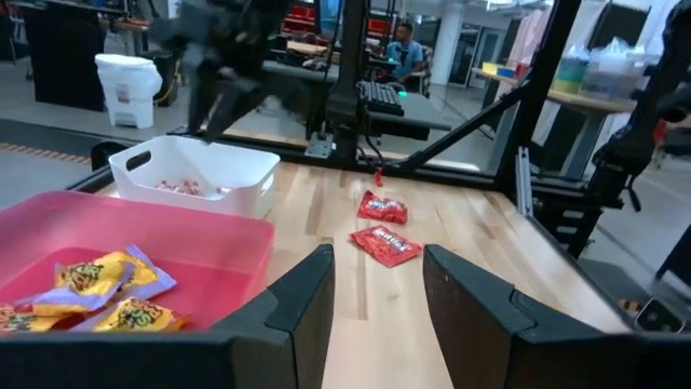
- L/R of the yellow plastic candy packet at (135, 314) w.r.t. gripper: Left
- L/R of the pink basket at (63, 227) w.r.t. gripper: Left
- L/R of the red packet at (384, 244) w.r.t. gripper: Right
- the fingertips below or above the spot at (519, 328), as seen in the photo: Above
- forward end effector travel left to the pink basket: 253 millimetres
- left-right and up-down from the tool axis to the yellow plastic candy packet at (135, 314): Left by 184 millimetres and down by 130 millimetres
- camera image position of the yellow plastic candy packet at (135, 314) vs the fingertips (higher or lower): Lower
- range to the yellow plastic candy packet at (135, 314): 282 millimetres
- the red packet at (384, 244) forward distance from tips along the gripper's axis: 346 millimetres
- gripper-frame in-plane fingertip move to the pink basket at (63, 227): Left by 329 millimetres and down by 107 millimetres
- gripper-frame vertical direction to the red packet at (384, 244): Down
